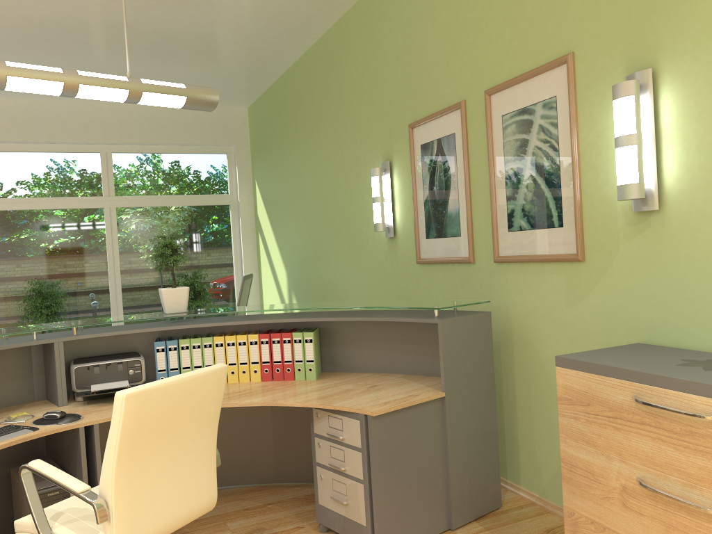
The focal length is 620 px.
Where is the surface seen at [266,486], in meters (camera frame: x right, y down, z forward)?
(-0.56, 1.39, 3.89)

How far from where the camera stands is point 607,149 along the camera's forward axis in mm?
2789

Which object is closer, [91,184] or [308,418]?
[308,418]

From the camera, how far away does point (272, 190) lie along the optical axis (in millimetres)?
7611

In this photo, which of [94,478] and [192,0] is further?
[192,0]

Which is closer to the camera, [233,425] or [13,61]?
[233,425]

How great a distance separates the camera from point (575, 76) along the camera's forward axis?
2934mm

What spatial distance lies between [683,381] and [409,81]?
3.02 m

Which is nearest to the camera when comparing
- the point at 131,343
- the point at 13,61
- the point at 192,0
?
the point at 131,343

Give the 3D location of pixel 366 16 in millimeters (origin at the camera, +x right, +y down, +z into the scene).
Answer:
(86, -2003, 4928)

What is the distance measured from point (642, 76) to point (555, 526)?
2.18m

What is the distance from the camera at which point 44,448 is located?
11.5 feet

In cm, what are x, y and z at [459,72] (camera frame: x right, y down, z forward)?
(64, -120, 380)

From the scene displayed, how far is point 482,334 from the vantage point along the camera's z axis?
3.29 metres

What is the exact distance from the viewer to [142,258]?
8.02 meters

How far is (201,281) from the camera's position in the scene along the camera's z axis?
8320 millimetres

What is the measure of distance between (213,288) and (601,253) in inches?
249

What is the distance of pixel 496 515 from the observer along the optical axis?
3277 millimetres

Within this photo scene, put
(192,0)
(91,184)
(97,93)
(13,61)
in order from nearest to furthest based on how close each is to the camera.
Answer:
(97,93)
(192,0)
(13,61)
(91,184)

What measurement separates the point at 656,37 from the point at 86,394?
3.21m

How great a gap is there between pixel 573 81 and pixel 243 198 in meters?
6.06

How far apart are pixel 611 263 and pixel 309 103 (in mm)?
4134

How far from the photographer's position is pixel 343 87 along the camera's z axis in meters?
5.44
